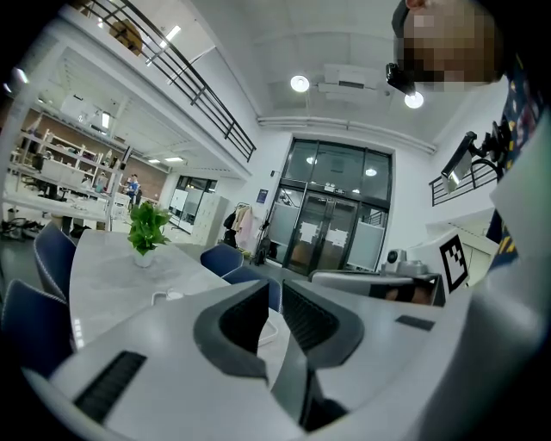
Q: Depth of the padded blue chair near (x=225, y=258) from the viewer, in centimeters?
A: Its depth is about 103.3 cm.
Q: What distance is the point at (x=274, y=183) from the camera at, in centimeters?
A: The point at (x=274, y=183) sits about 395.0 cm away.
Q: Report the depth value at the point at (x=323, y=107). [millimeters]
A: Its depth is about 3332 mm.
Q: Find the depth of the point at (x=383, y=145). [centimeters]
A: About 300.9 cm.
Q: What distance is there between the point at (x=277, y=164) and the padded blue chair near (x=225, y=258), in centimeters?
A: About 368.4 cm.
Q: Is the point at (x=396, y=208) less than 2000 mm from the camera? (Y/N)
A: N
